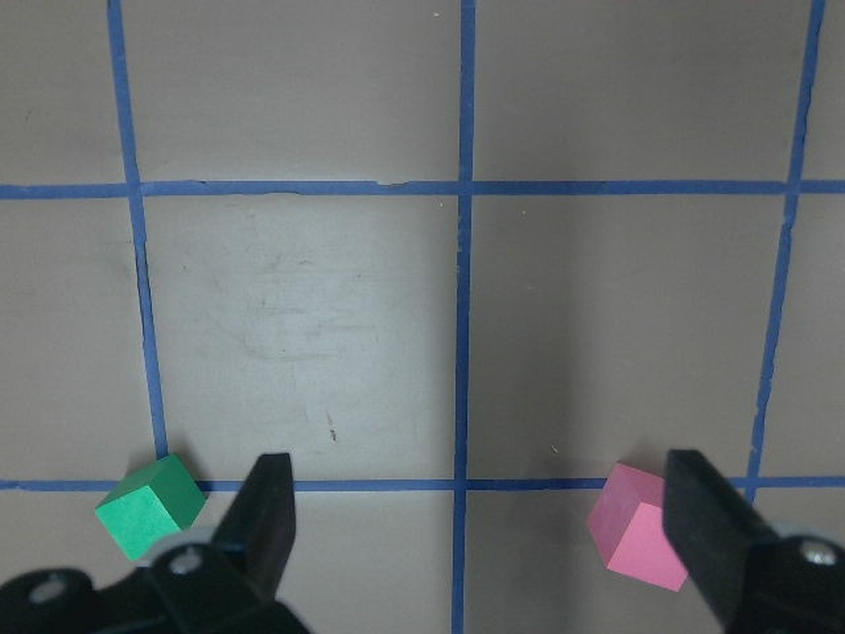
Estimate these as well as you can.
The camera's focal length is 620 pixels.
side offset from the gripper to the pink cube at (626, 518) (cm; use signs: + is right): 12.4
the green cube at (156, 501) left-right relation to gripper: left
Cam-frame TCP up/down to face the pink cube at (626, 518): down
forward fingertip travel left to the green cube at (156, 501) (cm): 26.0
